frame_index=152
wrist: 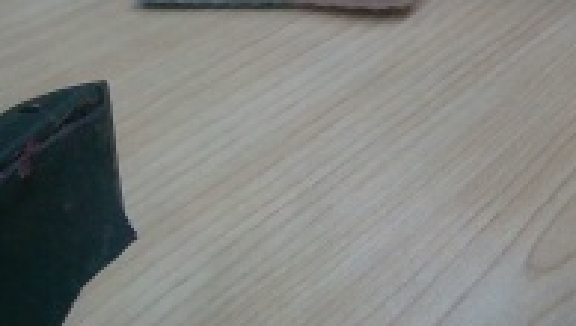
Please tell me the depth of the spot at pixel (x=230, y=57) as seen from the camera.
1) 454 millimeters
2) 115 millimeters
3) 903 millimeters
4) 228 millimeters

4

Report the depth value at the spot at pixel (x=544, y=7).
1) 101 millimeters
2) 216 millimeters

2

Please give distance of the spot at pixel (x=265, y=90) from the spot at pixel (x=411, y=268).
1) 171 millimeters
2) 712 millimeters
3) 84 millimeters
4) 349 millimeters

3

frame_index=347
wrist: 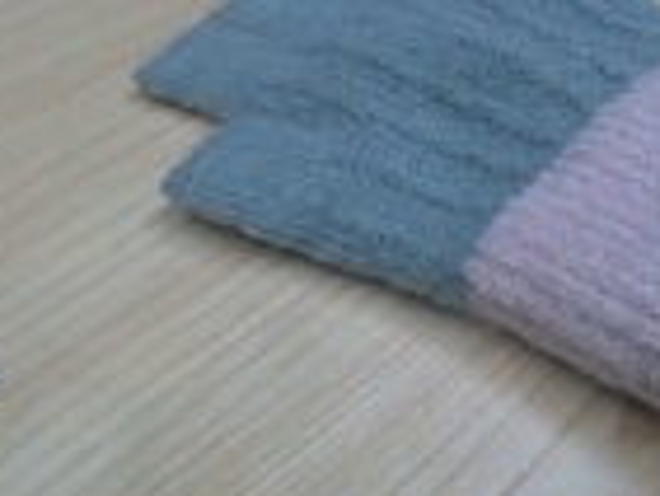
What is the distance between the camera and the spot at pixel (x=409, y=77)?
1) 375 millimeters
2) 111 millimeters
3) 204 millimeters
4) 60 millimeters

3

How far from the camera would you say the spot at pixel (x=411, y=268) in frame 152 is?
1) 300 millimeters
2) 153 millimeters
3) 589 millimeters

2

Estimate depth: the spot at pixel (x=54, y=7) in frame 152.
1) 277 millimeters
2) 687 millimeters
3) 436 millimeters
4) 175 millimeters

1

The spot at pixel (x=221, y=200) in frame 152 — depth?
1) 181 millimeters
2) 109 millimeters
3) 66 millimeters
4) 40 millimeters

1

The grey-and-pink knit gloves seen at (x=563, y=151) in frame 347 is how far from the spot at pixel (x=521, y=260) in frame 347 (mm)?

26 millimeters.

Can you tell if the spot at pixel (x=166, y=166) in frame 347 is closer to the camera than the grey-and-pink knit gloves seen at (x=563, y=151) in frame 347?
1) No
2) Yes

1

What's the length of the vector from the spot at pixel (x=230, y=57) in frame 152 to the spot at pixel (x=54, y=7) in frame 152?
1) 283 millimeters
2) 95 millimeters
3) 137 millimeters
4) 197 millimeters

2

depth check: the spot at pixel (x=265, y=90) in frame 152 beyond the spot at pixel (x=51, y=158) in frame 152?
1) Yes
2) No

1

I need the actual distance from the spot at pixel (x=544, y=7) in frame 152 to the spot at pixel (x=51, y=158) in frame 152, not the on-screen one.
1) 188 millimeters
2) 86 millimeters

1

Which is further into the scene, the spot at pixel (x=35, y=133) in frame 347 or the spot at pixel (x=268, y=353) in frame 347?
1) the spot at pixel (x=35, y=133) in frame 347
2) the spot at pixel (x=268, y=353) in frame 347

1

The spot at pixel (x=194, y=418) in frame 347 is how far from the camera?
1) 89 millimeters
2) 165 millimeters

2

